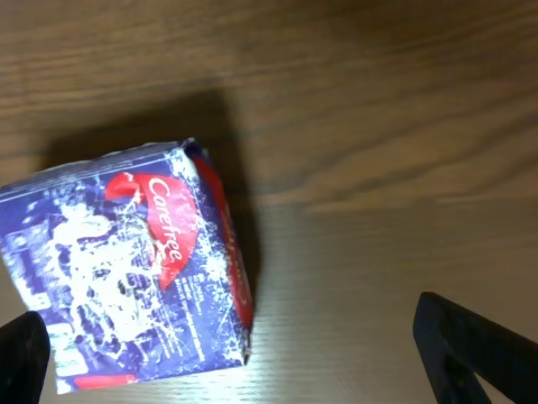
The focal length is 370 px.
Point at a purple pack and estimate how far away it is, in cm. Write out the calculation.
Location: (122, 279)
Edge pixels: (92, 159), (151, 379)
Apparent size = √((151 − 92)² + (379 − 159)²) = 228 px
Real size ≈ 11.9 cm
Distance = focal length × real size / apparent size = 370 × 11.9 / 228 = 19.3 cm
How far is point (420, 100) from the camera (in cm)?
20.6
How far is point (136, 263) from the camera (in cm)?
17.9
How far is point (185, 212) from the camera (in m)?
0.173
